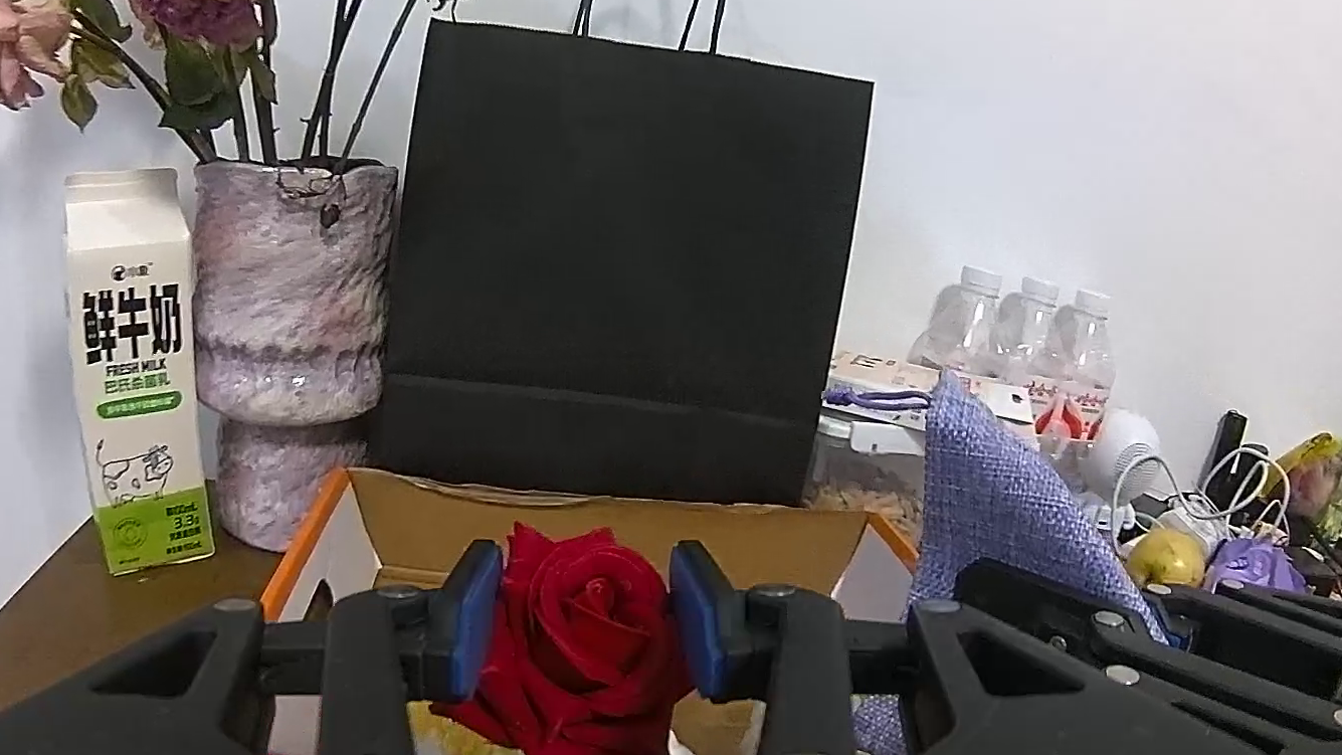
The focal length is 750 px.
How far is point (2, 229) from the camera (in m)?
0.470
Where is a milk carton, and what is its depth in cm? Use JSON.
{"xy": [131, 281], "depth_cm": 34.2}
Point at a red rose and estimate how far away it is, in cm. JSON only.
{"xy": [583, 677], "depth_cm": 12.6}
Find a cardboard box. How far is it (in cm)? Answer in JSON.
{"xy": [377, 527], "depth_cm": 42.1}
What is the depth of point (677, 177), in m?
0.390
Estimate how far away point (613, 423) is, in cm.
42.2
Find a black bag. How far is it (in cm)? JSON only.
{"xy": [622, 258], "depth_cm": 40.1}
